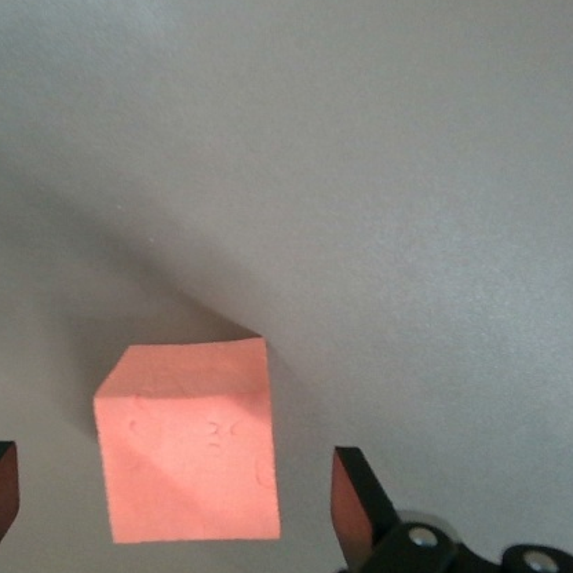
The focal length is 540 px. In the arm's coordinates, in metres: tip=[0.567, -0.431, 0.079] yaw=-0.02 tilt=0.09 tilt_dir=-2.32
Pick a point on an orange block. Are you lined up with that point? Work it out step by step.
Orange block: at (182, 409)
Going straight down, the gripper lands at: (182, 448)
Error right in the picture ≈ 0.001 m
Error up in the picture ≈ 0.014 m
Picture right, in the arm's axes = (cos(yaw), sin(yaw)) = (cos(-0.02), sin(-0.02)) = (1.000, -0.020)
Picture up, in the arm's axes = (-sin(yaw), cos(yaw)) = (0.020, 1.000)
Move = error right × picture right + error up × picture up = 0.001 × (1.000, -0.020) + 0.014 × (0.020, 1.000) = (0.001, 0.014) m
Target = tip + move = (0.567, -0.431) + (0.001, 0.014) = (0.568, -0.417) m
Distance to move = √(0.001² + 0.014²) = 0.014 m
Lined up (within 0.02 m)? 0.014 < 0.02, so yes
